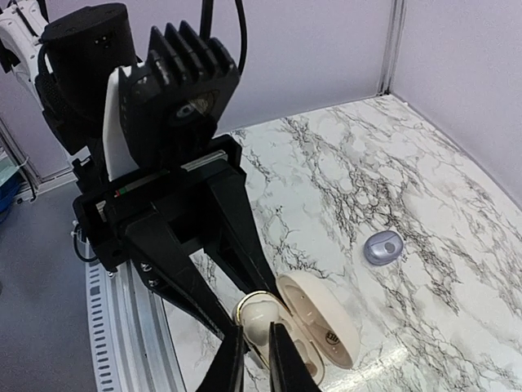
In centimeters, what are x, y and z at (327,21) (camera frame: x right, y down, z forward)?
(17.7, -42.0, 58.4)

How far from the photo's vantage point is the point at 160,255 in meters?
0.118

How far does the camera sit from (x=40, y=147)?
0.527m

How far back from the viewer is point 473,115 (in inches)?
20.05

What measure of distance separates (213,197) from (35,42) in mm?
272

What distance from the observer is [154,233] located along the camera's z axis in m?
0.120

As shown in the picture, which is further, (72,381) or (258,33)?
(258,33)

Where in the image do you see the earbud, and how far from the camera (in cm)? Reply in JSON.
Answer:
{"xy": [260, 315], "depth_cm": 11.0}

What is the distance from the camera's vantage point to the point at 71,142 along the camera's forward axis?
20.5 cm

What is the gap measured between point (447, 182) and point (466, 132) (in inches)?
7.36

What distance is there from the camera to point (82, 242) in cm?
44.5

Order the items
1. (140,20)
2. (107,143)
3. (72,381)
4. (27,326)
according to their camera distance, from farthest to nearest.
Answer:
(140,20) → (27,326) → (72,381) → (107,143)

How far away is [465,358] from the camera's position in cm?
26.6

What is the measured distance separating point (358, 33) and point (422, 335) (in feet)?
2.309

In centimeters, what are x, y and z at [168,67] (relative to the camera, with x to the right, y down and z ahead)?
(-2.4, -3.5, 7.1)

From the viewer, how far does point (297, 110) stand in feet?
2.433

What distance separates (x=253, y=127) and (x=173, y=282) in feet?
1.813

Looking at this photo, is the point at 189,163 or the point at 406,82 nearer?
the point at 189,163
